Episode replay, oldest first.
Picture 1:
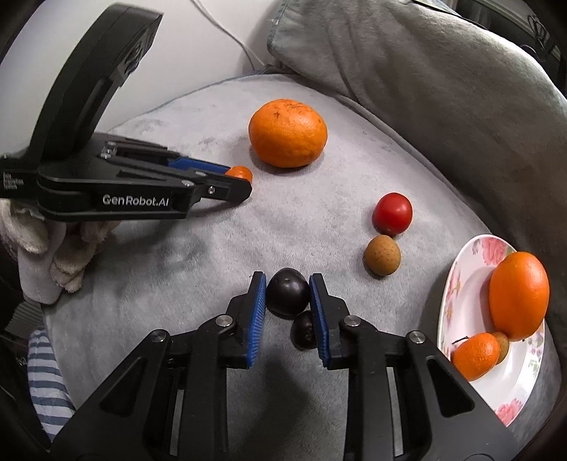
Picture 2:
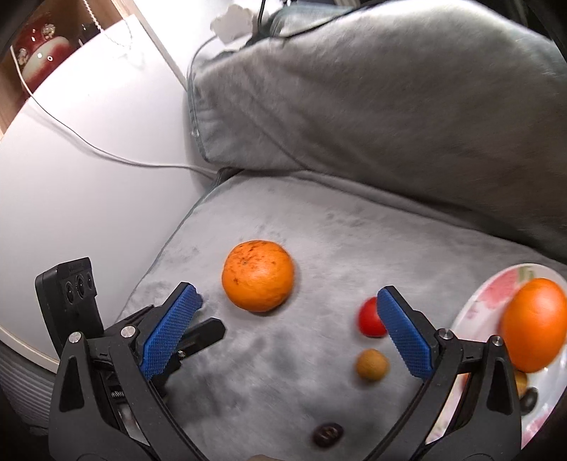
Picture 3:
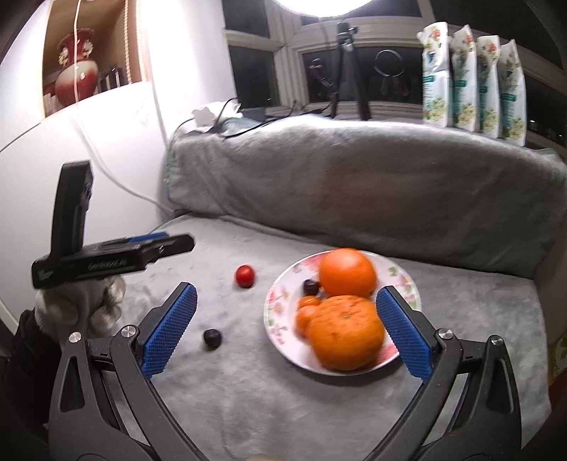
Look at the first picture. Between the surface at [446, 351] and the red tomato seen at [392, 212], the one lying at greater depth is the red tomato seen at [392, 212].
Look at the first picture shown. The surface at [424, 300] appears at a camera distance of 13.2 centimeters.
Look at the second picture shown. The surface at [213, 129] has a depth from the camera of 30.8 centimeters.
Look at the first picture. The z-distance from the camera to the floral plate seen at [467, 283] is 12.3 centimeters.
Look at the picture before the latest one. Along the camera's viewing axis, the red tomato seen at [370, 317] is 14.5 centimeters out.
